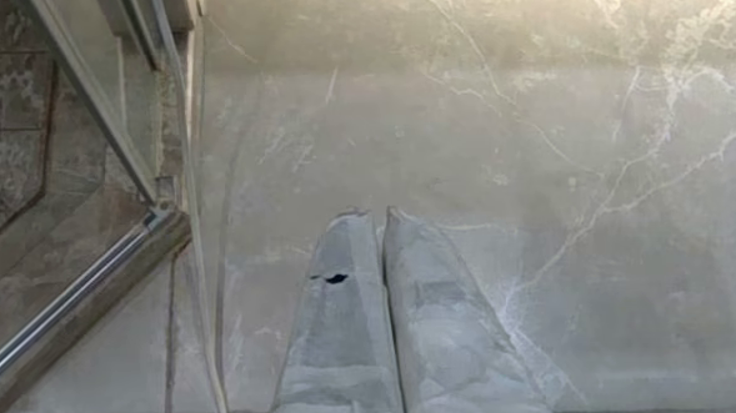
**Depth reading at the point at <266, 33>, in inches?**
31.1 inches.

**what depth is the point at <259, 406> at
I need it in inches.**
26.0 inches.

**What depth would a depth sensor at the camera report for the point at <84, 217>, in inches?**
26.5 inches.

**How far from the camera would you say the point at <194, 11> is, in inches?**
29.5 inches.

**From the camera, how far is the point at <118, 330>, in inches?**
26.4 inches.

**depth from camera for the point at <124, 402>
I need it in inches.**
25.5 inches.

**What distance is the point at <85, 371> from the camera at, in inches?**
25.7 inches.

